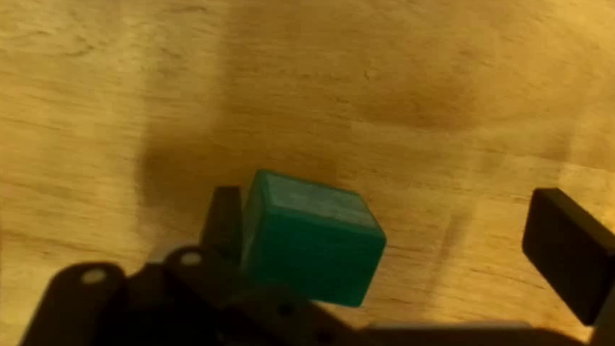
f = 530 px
From the viewpoint of this photo, the spot at (582, 301) is 14 cm away.
Looking through the camera, the spot at (435, 130) is about 18 cm away.
From the lens, the spot at (247, 92) is about 17 cm away.
Judging by eye, the spot at (26, 215) is 17 cm from the camera.
From the viewpoint of this photo, the spot at (523, 100) is 18 cm away.
The spot at (310, 271) is at a depth of 15 cm.
The 3D distance between the spot at (582, 301) and the spot at (247, 92) comes to 11 cm.
